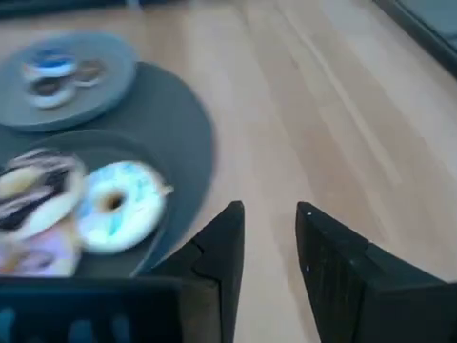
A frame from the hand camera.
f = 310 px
**How far are the fingers' ends from the grey plate at pixel (5, 108)?
Options: 41.9 cm | 181.0 cm | 87.1 cm | 20.1 cm**
41.9 cm

**How far are the fingers' ends from the white donut at pixel (121, 209)?
Options: 17.9 cm | 8.8 cm | 4.3 cm**
17.9 cm

**How far are the fingers' ends from the cream donut at pixel (29, 191)?
Options: 20.0 cm | 10.6 cm | 5.7 cm**
20.0 cm

